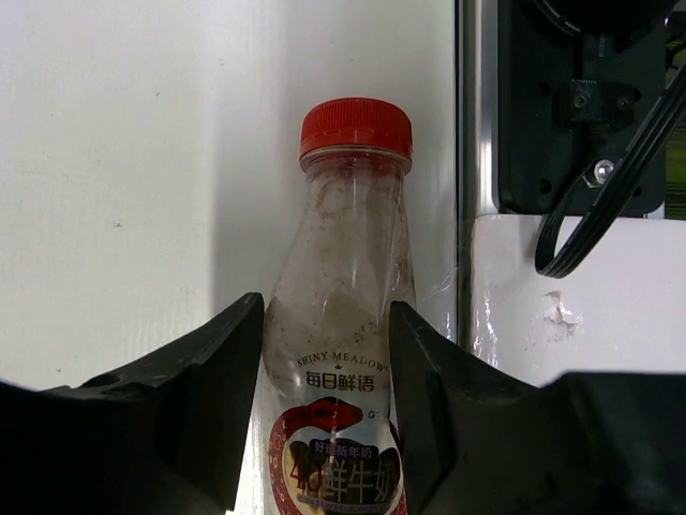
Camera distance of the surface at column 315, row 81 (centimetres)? 17.2
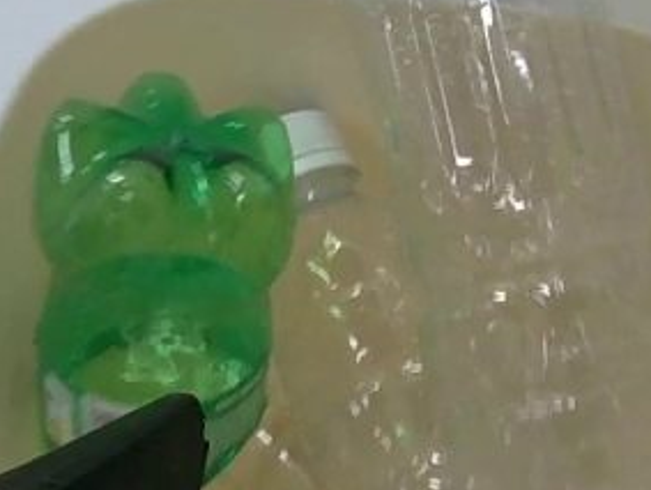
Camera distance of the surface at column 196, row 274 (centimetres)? 22.1
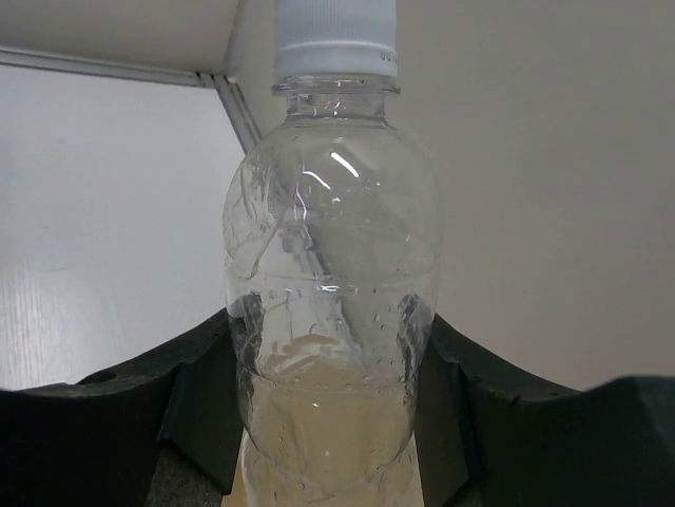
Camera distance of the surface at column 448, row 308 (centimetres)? 50.3
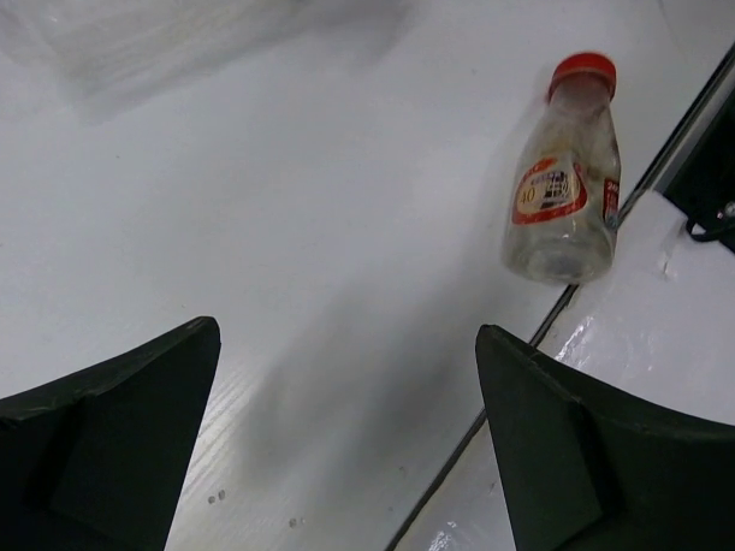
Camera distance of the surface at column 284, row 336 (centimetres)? 26.1
